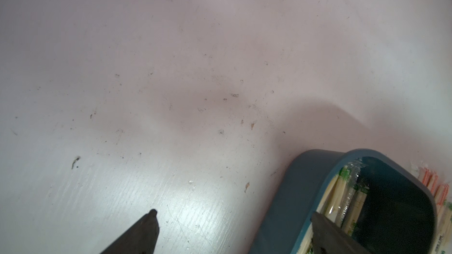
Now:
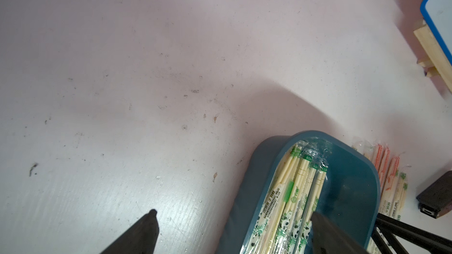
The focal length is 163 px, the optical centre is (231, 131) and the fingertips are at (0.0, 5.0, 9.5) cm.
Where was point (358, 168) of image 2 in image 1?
[409, 193]
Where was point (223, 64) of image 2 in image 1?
[265, 68]
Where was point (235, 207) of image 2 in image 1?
[266, 221]
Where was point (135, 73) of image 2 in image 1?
[178, 73]
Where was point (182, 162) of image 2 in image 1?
[215, 168]
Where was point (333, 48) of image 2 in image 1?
[382, 58]
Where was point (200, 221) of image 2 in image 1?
[228, 232]
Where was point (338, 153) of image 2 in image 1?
[386, 175]
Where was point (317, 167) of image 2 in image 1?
[356, 187]
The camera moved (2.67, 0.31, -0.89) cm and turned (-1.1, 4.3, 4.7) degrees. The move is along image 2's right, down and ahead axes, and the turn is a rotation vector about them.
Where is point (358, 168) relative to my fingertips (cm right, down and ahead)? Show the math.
Match in image 1: (409, 193)
Lens distortion: small
With the camera's turn undone = (409, 193) rotated by (1.1, -4.3, -4.7) degrees = (387, 172)
Disparity in x = 387 - 358 = 29 px
Pixels from centre = 387 - 231 = 156 px
Depth = (focal length * move right - pixels from centre * move ahead) / disparity = (163 * 2.67 - 156 * (-0.89)) / 29 = (435.21 - (-138.84)) / 29 = 574.05 / 29 = 19.8 cm
Right of the camera ~ 15.5 cm
Down from the camera ~ 4.1 cm
From the fingertips = (right, down, depth) - fingertips = (15.5, 4.1, 19.8) - (0.0, 5.0, 9.5) = (15.5, -0.9, 10.3) cm
Between the fingers? no
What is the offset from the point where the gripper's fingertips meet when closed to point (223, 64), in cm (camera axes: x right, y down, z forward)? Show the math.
Match in image 1: (265, 68)
Lens distortion: small
With the camera's turn undone = (265, 68) rotated by (1.1, -4.3, -4.7) degrees = (247, 63)
Disparity in x = 247 - 223 = 24 px
Pixels from centre = 247 - 231 = 16 px
Depth = (focal length * move right - pixels from centre * move ahead) / disparity = (163 * 2.67 - 16 * (-0.89)) / 24 = (435.21 - (-14.24)) / 24 = 449.45 / 24 = 18.7 cm
Right of the camera ~ -0.9 cm
Down from the camera ~ -7.3 cm
From the fingertips = (right, down, depth) - fingertips = (-0.9, -7.3, 18.7) - (0.0, 5.0, 9.5) = (-0.9, -12.3, 9.2) cm
Between the fingers? no
